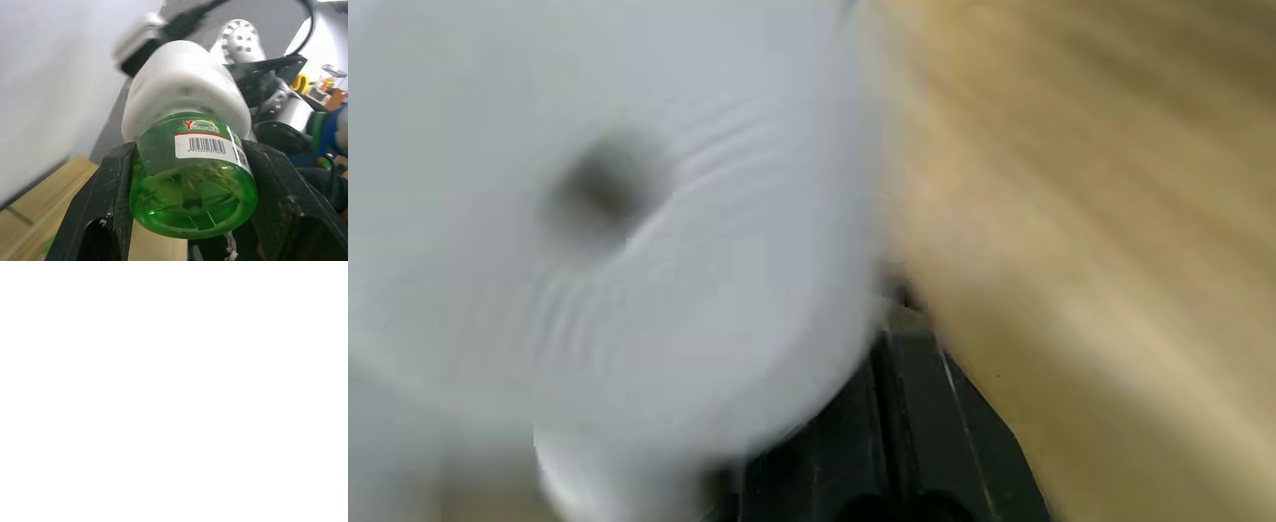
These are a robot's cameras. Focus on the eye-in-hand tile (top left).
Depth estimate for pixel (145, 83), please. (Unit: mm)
100 mm.
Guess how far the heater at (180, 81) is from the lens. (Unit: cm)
9 cm.
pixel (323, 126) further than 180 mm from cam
Yes.
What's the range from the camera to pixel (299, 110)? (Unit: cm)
29 cm.
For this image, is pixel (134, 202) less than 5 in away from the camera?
Yes.
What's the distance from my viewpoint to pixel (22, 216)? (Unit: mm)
339 mm.
